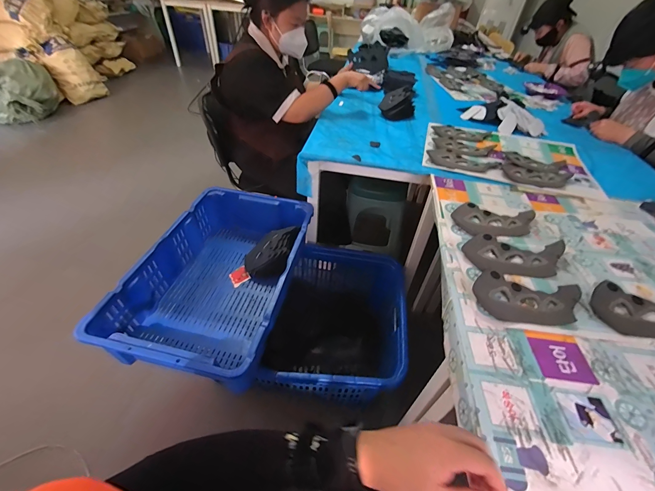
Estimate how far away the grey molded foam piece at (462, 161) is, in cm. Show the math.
Endpoints: (426, 152), (498, 168)
True size ≈ 24.0 cm
Apparent size = sqrt((498 - 426)^2 + (168 - 152)^2) = 74 px
Focal length ≈ 300 px
Depth = focal length * true size / apparent size = 300 * 24.0 / 74 = 97.3 cm
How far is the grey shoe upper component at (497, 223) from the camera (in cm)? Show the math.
Endpoints: (451, 216), (530, 226)
True size ≈ 20.2 cm
Apparent size = sqrt((530 - 451)^2 + (226 - 216)^2) = 80 px
Depth = focal length * true size / apparent size = 300 * 20.2 / 80 = 75.8 cm
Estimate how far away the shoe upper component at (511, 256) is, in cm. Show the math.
Endpoints: (461, 249), (561, 256)
True size ≈ 22.1 cm
Apparent size = sqrt((561 - 461)^2 + (256 - 249)^2) = 100 px
Depth = focal length * true size / apparent size = 300 * 22.1 / 100 = 66.3 cm
